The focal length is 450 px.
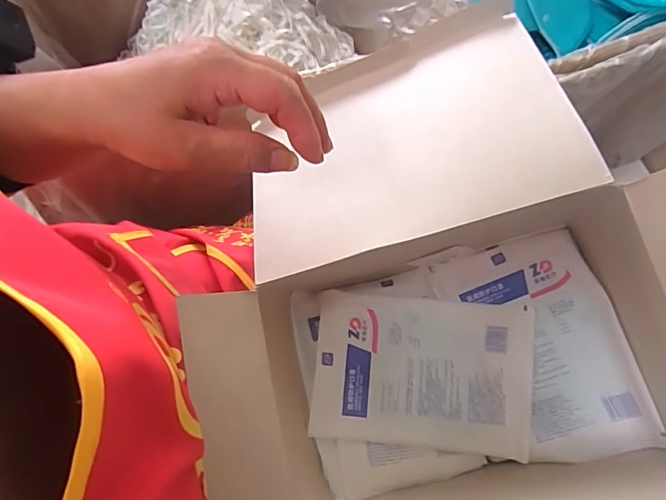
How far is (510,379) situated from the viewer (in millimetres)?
412

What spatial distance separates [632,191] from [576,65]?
349 mm

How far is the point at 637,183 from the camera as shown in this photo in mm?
289

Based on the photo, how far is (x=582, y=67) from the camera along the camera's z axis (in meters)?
0.567

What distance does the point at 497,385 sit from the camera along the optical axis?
410 millimetres

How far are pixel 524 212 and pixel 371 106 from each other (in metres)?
0.175

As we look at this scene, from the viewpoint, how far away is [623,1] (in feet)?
2.057

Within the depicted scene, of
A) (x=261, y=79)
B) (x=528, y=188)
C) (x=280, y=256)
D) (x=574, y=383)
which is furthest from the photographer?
(x=574, y=383)

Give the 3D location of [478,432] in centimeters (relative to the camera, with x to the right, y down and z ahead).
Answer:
(12.7, 16.0, 40.2)

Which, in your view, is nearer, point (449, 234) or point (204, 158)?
point (204, 158)

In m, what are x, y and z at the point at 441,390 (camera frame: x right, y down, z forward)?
(0.096, 0.125, 0.406)

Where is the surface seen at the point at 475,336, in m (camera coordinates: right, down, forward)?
(0.128, 0.078, 0.415)

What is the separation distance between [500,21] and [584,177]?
176 millimetres

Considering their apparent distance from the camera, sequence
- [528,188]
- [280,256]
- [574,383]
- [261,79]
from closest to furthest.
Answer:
1. [261,79]
2. [528,188]
3. [280,256]
4. [574,383]

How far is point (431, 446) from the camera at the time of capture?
1.321 ft

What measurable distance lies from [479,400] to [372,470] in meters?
0.113

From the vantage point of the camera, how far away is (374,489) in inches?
15.49

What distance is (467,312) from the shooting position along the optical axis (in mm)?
417

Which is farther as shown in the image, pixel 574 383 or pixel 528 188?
pixel 574 383

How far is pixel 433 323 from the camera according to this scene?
1.361 ft

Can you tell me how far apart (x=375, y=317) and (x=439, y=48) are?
0.826ft

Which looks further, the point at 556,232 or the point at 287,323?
the point at 556,232

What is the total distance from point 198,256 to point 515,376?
1.086 feet
